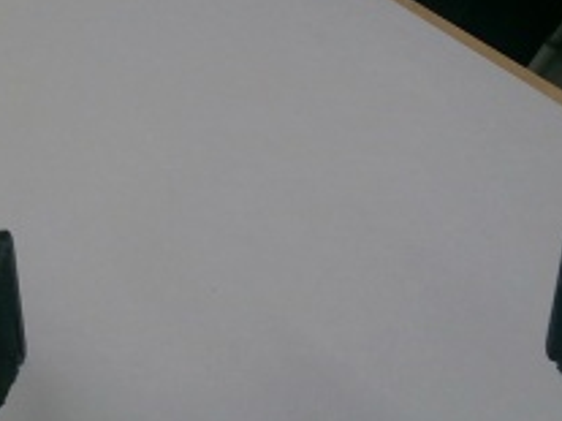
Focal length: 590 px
Let me know the depth of the point at (498, 387).
Options: 410 mm | 199 mm | 846 mm
Answer:
199 mm
Estimate the camera's range to the point at (338, 368).
Options: 828 mm | 84 mm | 386 mm | 180 mm
Answer:
180 mm
The point at (365, 107) vs the point at (194, 199), which is nearer the lens?
Options: the point at (194, 199) | the point at (365, 107)
Answer:
the point at (194, 199)
Please give distance of the point at (338, 368) from the point at (365, 107).
Options: 99 mm | 34 mm | 169 mm | 58 mm
Answer:
169 mm
